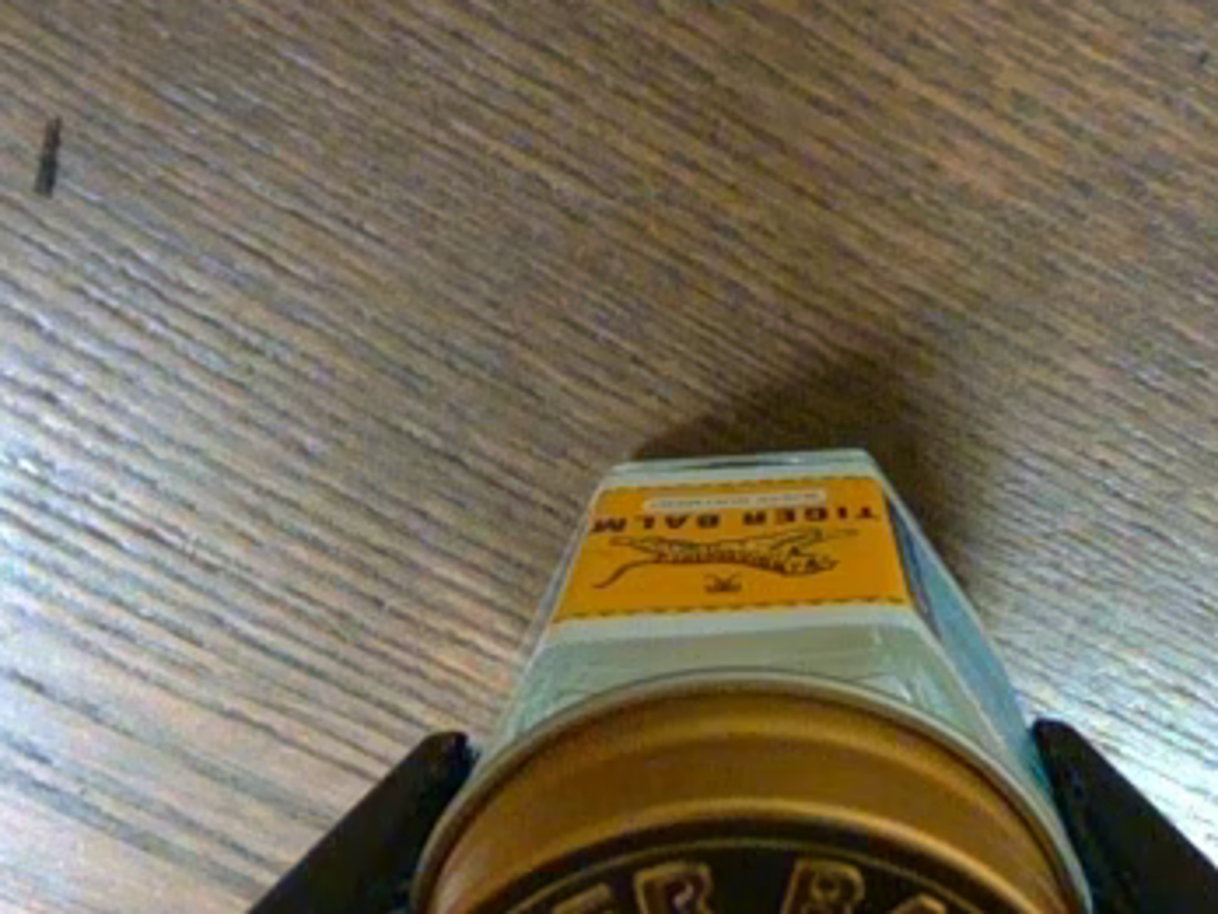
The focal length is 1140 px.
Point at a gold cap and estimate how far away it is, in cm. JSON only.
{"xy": [729, 849], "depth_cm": 5.9}
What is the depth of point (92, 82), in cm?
9.6
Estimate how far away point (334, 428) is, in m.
0.104
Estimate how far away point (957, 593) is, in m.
0.104
